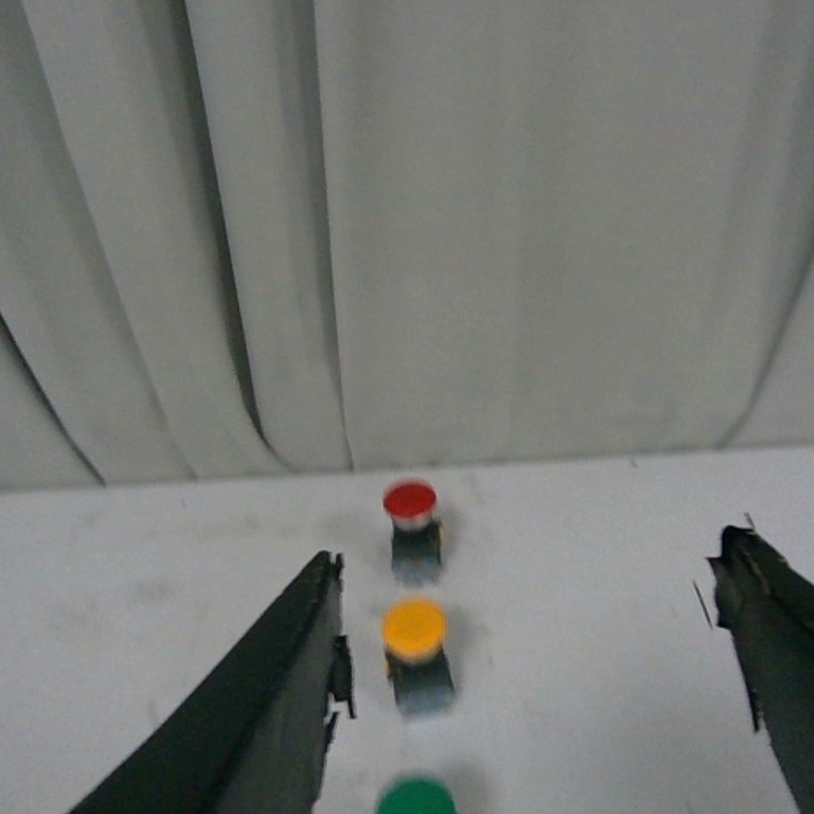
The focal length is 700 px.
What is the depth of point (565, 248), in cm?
47.4
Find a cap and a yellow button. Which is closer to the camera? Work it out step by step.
Cap: pixel (410, 498), depth ~ 54.3 cm
Yellow button: pixel (414, 621), depth ~ 42.9 cm
Compare the depths: 42.9 < 54.3
Answer: yellow button
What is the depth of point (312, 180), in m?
0.439
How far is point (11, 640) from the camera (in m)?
0.524
